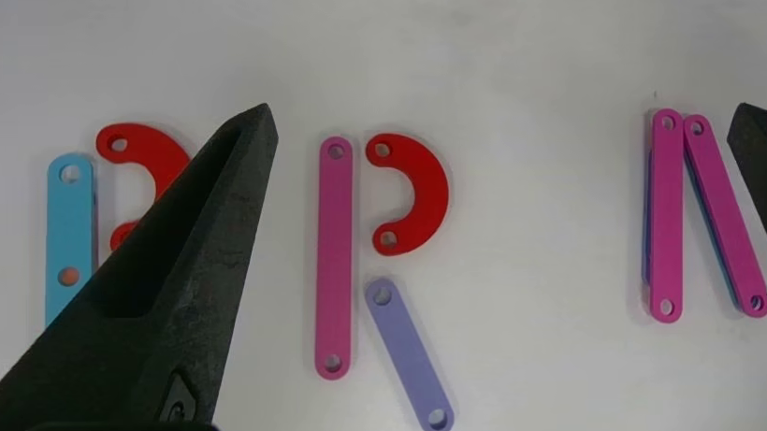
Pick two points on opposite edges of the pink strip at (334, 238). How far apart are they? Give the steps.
Real span ~ 12.9 cm
Opposite edges: (332, 379), (337, 137)
Span in pixels = sqrt((337 - 332)**2 + (379 - 137)**2) = 242 px
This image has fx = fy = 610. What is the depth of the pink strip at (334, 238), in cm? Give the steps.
Distance from the camera = focal length * real span / span in pixels = 610 * 12.9 / 242 = 32.5 cm
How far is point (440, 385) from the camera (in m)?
0.321
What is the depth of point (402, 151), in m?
0.345
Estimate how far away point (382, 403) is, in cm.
31.8
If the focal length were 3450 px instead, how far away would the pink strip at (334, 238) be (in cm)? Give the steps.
Distance from the camera = focal length * real span / span in pixels = 3450 * 12.9 / 242 = 183.9 cm
